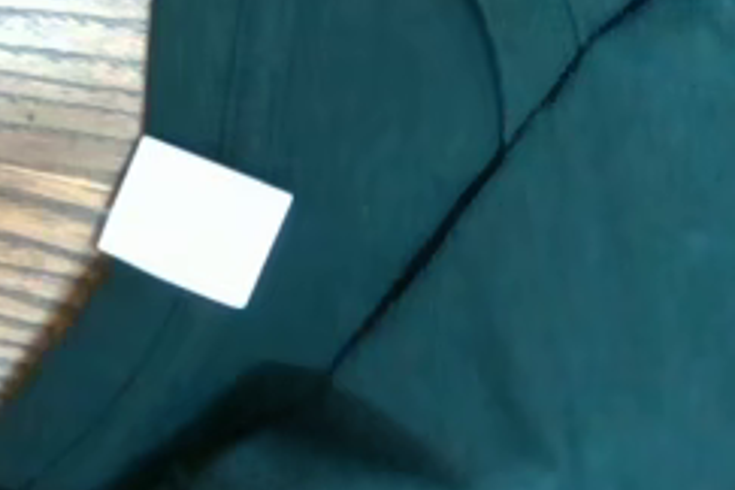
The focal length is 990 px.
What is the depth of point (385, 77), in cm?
21.3
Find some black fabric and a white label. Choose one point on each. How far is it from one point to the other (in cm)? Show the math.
Black fabric: pixel (691, 71), depth ≈ 21.9 cm
White label: pixel (195, 219), depth ≈ 21.6 cm
Offset in the image plane ≈ 11.5 cm
Depth offset = 21.9 − 21.6 = 0.3 cm
Total distance = √(offset in the image plane² + depth offset²) = √(11.5² + 0.3²) = 11.5 cm
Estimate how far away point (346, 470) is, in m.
0.231
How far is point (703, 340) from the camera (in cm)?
23.5
